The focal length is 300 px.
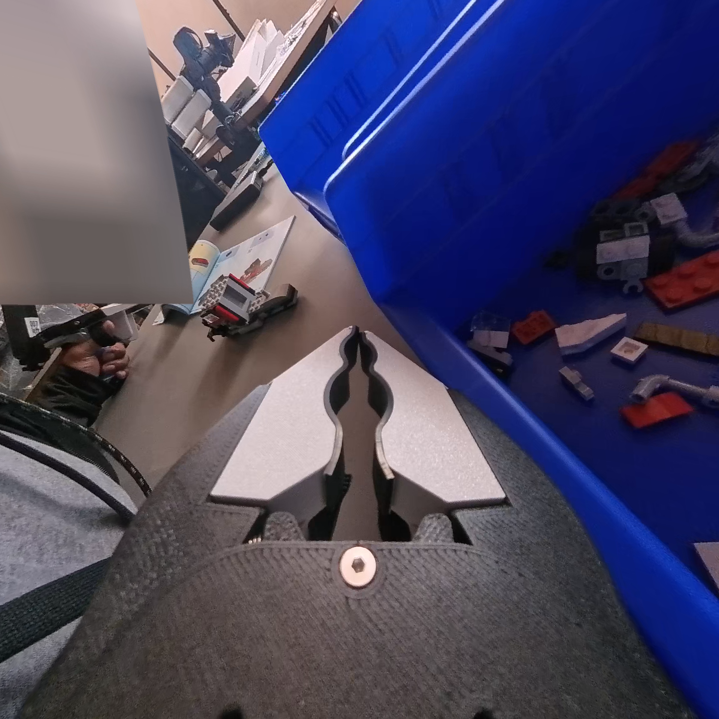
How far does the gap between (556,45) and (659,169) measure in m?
0.078

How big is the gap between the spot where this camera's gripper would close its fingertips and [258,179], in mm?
548

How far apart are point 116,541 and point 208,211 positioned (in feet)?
3.863

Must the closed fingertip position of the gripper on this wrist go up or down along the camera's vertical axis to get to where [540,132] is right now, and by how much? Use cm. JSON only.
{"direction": "up", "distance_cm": 7.6}

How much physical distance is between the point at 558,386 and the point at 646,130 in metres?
0.121

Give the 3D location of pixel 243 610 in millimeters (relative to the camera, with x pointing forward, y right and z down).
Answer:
(45, -17, 38)

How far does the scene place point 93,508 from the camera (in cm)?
22.2

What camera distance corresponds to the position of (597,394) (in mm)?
120

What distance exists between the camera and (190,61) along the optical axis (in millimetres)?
1088

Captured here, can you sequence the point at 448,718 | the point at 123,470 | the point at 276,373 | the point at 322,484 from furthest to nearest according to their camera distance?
the point at 123,470 > the point at 276,373 > the point at 322,484 > the point at 448,718

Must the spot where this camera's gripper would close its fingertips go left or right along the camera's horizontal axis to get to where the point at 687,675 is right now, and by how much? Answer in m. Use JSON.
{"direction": "right", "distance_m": 0.059}

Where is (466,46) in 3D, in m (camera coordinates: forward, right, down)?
(0.098, 0.035, -0.102)

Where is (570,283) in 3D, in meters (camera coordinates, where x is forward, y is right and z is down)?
(0.145, 0.102, -0.037)

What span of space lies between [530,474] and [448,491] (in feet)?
0.069

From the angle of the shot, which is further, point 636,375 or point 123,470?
point 123,470

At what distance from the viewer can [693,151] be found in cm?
13.2

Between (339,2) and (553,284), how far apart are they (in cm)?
423.3

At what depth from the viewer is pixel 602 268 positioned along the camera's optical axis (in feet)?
0.427

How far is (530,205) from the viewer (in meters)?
0.139

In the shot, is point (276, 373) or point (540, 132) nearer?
point (540, 132)

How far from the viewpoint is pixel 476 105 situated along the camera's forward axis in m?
0.109

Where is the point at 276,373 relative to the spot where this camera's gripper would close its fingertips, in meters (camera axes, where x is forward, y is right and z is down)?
(0.110, -0.070, 0.027)

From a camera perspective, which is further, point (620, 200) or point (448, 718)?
point (620, 200)

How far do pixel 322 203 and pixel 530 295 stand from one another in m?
0.171

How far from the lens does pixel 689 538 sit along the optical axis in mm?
90

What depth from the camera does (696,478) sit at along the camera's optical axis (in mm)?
95

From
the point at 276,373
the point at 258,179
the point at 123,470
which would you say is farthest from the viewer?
the point at 258,179
